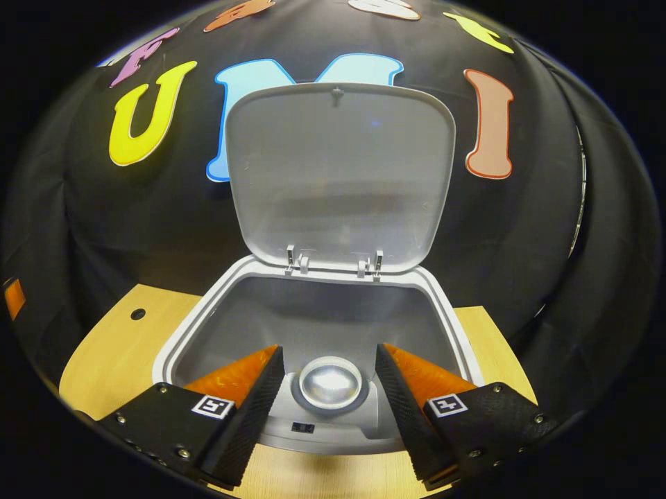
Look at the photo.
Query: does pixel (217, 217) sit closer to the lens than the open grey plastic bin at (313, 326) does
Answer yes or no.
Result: No
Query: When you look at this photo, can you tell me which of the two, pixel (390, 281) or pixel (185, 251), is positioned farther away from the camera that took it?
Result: pixel (185, 251)
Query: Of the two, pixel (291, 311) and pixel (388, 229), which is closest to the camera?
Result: pixel (388, 229)
